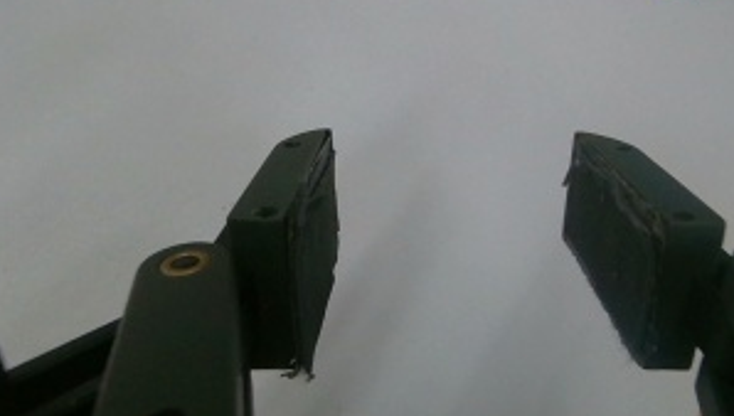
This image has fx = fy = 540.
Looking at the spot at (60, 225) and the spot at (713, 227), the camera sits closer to the spot at (713, 227).
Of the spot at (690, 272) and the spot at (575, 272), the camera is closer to the spot at (690, 272).
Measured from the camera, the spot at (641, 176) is 87 mm away.
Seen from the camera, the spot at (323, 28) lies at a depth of 174 mm.
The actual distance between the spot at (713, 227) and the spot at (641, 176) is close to 17 mm.
